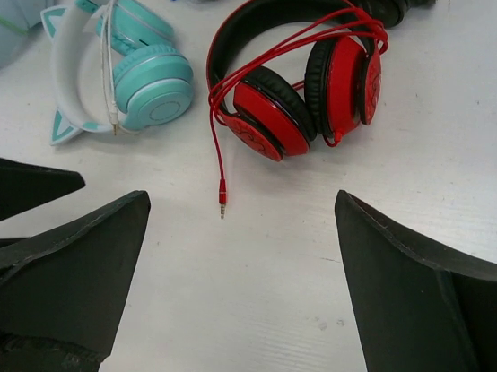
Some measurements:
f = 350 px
With y growing downward, would a filter keeping objects whose y is smaller than the y of the red headphones at [278, 125] keep the headband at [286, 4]?
Answer: Yes.
If a robot asked for the rightmost of the red headphones at [278, 125] and the teal headphones at [151, 90] picked the red headphones at [278, 125], did it make a mistake?
Answer: No.
If a slot were cut just big enough for the red ear cup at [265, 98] to pass through lying flat, could the teal headphones at [151, 90] also pass through it?
Answer: No.
If the arm must stay on the far side of the teal headphones at [151, 90] from the red headphones at [278, 125], which side of the teal headphones at [151, 90] should it be on, right or left?
Answer: Left.
